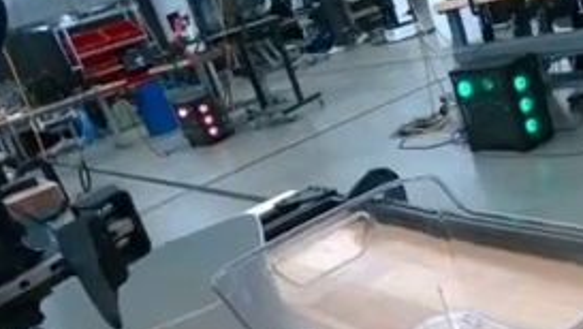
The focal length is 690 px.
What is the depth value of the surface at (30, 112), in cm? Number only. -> 492.0
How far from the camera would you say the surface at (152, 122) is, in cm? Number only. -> 546.6
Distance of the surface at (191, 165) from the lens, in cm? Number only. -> 519.1
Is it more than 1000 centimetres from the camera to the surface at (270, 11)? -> No
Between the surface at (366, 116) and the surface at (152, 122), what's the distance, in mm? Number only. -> 1620
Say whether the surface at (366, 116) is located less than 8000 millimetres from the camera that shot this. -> Yes
